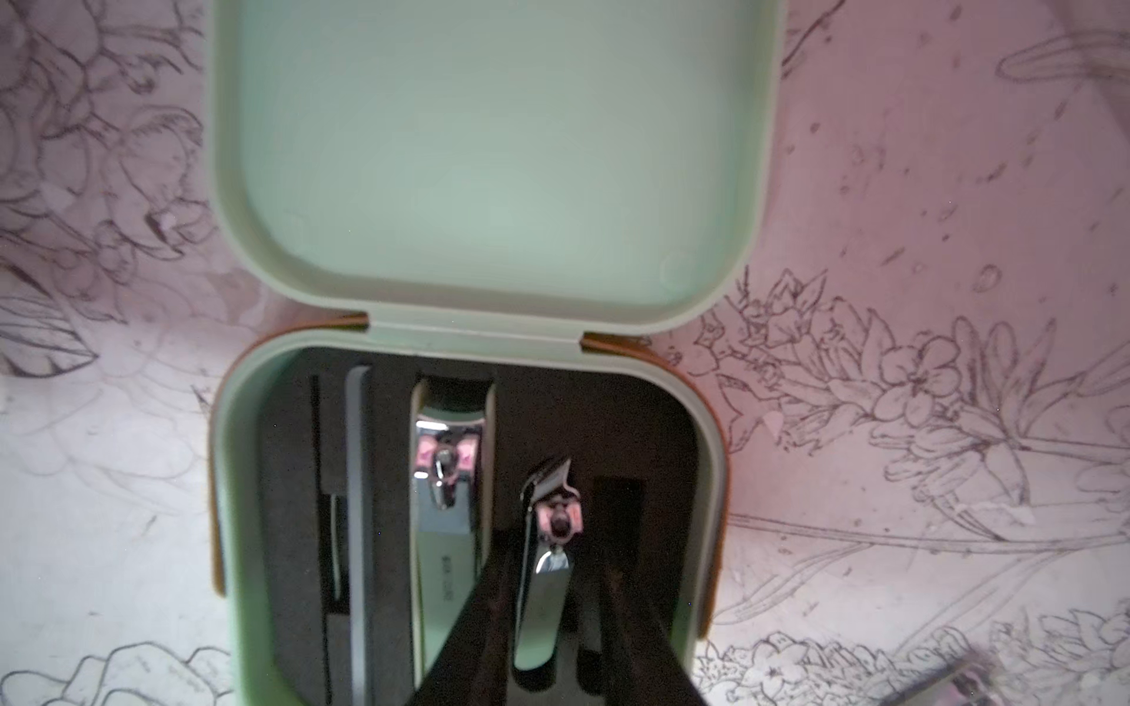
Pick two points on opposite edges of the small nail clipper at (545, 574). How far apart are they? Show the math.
True size: about 1.2 cm
Endpoints: (521, 573), (572, 576)
Size in the image = sqrt((572 - 521)^2 + (576 - 573)^2) = 51 px
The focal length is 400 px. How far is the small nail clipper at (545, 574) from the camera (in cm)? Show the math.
Depth = focal length * true size / size in the image = 400 * 1.2 / 51 = 9.4 cm
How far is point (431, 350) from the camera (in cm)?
8.5
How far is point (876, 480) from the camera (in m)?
0.105
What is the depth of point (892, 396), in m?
0.100
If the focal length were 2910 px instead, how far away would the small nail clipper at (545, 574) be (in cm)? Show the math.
Depth = focal length * true size / size in the image = 2910 * 1.2 / 51 = 68.5 cm
